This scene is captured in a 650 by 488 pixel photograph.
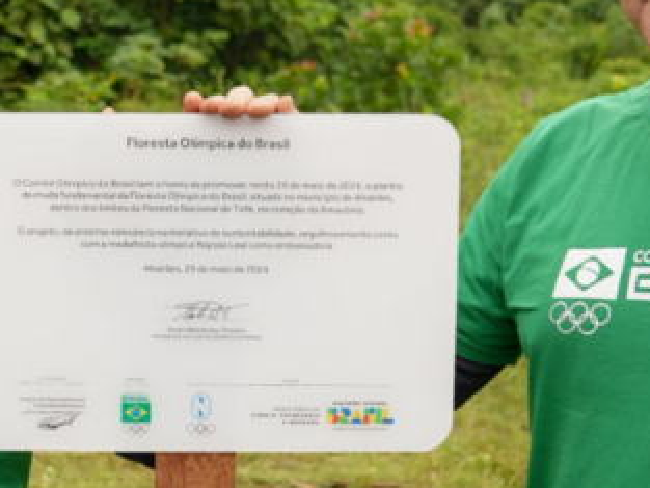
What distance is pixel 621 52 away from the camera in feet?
54.5

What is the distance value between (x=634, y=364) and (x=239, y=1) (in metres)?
7.40

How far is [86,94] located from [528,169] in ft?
20.5

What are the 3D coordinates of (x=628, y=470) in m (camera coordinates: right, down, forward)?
(0.37, 0.28, 1.62)

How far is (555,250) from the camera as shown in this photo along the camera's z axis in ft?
5.60

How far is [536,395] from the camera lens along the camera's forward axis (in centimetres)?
173

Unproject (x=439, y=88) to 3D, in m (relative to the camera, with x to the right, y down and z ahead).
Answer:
(0.78, -1.08, 9.00)

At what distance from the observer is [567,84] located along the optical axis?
14.6 meters

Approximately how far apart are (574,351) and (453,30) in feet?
53.3

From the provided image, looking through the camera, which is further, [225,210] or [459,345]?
[459,345]

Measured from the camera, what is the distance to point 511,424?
16.7ft

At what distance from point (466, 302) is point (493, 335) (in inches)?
2.6

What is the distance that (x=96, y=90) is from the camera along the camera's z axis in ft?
25.4

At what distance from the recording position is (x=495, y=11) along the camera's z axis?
1939 cm

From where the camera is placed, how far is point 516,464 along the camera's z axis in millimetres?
4635

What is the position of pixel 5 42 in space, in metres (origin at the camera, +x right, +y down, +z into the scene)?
(-2.06, -1.29, 8.21)

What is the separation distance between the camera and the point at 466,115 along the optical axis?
30.4ft

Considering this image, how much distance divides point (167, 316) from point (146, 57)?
22.7 ft

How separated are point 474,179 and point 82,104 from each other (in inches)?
93.3
